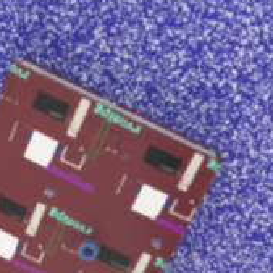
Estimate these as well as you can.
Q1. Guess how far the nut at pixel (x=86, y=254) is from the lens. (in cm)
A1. roughly 27.8 centimetres

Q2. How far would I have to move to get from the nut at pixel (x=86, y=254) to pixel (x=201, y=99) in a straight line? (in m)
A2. roughly 0.105 metres

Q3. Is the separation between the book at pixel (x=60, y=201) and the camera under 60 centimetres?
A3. yep

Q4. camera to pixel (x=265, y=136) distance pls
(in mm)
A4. roughly 270 millimetres

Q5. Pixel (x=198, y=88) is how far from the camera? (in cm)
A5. roughly 26.8 centimetres

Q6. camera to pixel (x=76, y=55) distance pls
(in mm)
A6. roughly 271 millimetres

